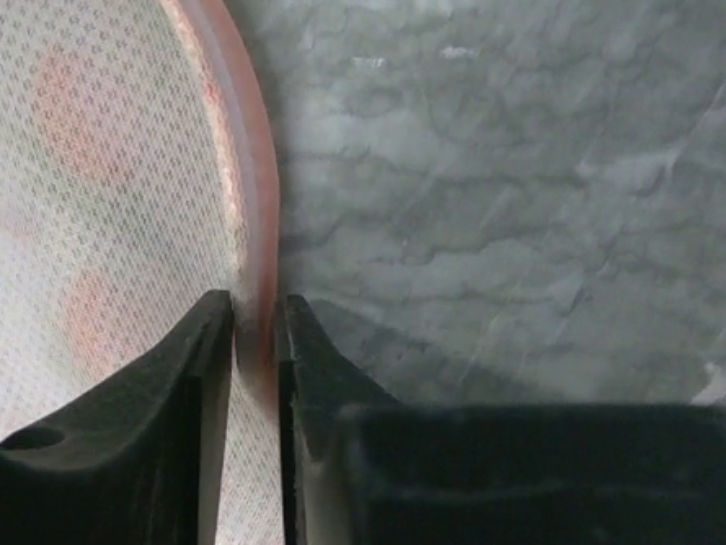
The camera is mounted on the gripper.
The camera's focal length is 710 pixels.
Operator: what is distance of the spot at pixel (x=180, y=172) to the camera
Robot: About 144 millimetres.
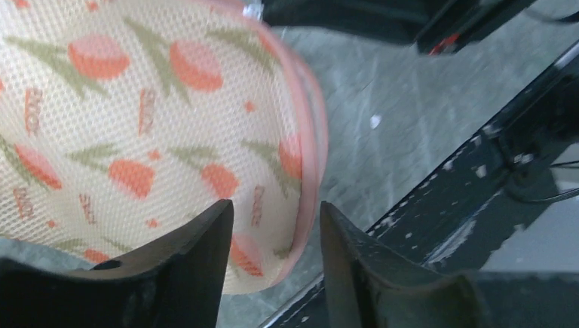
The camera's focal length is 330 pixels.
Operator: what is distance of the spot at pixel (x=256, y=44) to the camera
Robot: About 164 millimetres.
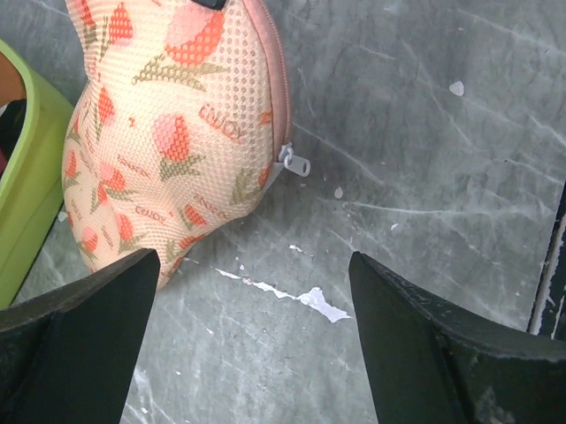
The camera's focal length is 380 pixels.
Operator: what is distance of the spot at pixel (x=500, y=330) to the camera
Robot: About 78 millimetres.
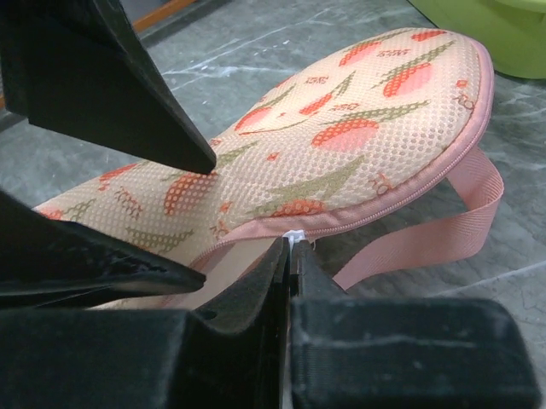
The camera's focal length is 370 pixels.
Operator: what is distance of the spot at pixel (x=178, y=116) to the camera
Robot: About 141 millimetres.
